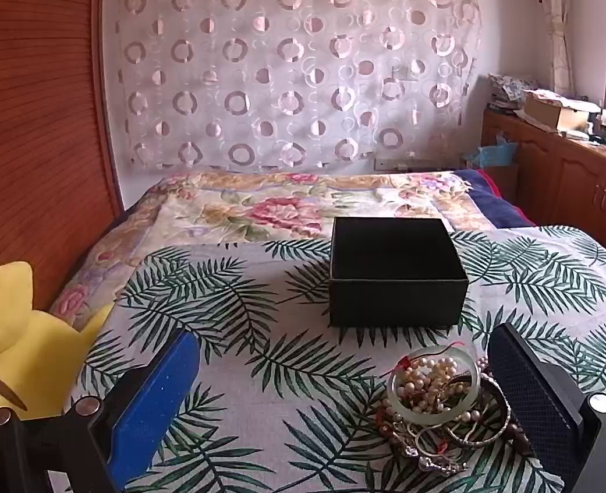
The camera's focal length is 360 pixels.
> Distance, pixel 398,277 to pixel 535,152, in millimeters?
1738 millimeters
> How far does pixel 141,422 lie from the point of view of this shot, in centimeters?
7.7 centimeters
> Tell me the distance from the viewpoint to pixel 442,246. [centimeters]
38.2 centimeters
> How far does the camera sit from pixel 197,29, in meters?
1.764 meters
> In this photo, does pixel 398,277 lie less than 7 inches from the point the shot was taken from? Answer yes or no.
no
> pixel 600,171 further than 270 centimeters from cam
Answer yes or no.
no
